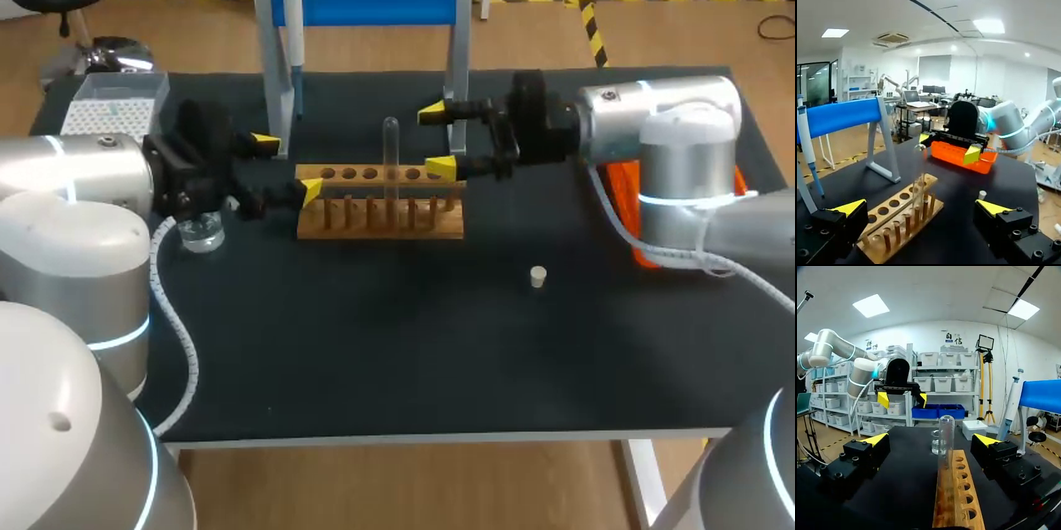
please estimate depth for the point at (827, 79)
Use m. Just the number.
4.51

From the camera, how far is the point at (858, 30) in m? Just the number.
2.68

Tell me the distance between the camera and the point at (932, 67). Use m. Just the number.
5.96

